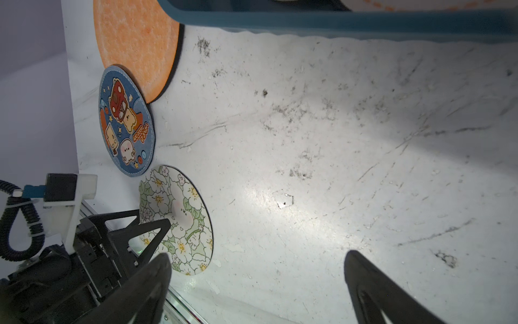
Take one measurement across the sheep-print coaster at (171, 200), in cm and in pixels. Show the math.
Real size ~ 18.0 cm
Opposite edges: (154, 168), (197, 273)
Apparent size = sqrt((197 - 154)**2 + (273 - 168)**2) = 113 px
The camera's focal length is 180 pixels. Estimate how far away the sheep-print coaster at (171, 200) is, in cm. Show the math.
Distance from the camera = focal length * real size / apparent size = 180 * 18.0 / 113 = 28.7 cm
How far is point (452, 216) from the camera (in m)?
0.137
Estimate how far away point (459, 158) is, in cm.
13.0
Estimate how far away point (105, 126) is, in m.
0.362
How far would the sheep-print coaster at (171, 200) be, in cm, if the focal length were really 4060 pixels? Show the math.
Distance from the camera = focal length * real size / apparent size = 4060 * 18.0 / 113 = 646.7 cm
